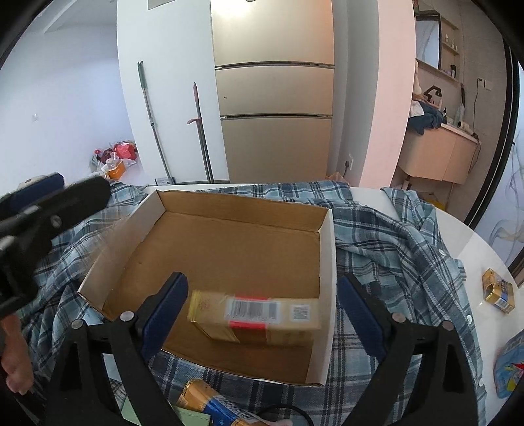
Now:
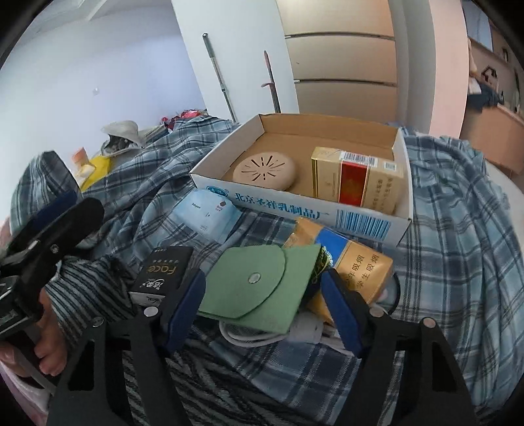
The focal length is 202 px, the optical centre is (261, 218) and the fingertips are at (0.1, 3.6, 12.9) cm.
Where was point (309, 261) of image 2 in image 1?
out of view
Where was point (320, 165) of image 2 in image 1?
[205, 326]
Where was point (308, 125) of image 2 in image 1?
[213, 207]
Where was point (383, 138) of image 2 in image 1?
[307, 220]
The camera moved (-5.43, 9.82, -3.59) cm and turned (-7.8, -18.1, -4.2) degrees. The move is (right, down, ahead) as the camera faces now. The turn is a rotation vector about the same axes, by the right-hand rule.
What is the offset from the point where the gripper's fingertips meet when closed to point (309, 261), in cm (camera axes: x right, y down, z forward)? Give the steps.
In image 1: out of view, so can't triangulate
Estimated depth: about 12.1 cm
Right of the camera: about 3.0 cm
Down from the camera: about 2.7 cm
From the fingertips = (right, down, depth) - fingertips = (3.0, 2.7, 12.1) - (0.1, 3.6, 12.9) = (2.9, -0.9, -0.8) cm
Between the fingers? maybe
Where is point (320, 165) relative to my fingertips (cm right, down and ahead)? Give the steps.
In image 1: (205, 326)
Lens distortion: too large to triangulate
Estimated depth: about 17.6 cm
Right of the camera: about 5.5 cm
Down from the camera: about -4.9 cm
From the fingertips = (right, down, depth) - fingertips = (5.5, -4.9, 17.6) - (0.1, 3.6, 12.9) = (5.4, -8.5, 4.7) cm
Between the fingers? no
